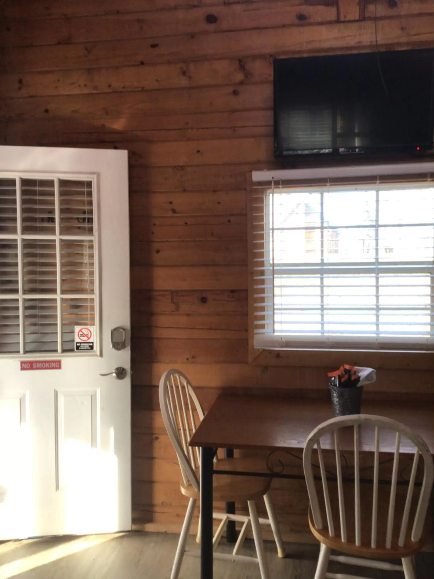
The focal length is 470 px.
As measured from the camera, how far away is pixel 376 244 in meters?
2.31

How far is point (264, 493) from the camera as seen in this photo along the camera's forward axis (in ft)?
6.43

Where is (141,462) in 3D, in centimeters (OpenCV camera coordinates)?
(-41, 94, 253)

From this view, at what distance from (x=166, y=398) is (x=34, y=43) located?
2.02m

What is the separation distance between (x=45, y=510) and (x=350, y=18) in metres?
2.91

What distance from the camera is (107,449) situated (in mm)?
2395

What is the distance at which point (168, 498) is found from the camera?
2523 mm

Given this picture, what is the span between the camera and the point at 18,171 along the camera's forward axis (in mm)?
2312

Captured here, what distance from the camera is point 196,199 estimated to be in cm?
245

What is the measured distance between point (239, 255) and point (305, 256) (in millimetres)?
340

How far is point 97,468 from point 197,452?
56cm

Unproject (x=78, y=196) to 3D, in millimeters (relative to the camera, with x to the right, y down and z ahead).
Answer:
(-703, -472, 2377)

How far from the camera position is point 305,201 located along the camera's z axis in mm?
2383

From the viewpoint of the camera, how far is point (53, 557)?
228 centimetres

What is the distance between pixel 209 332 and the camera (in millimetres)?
2459

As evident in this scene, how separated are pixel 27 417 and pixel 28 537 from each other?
63cm

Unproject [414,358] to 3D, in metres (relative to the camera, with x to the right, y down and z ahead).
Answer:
(0.96, 0.33, 2.27)

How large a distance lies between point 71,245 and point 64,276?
162 millimetres
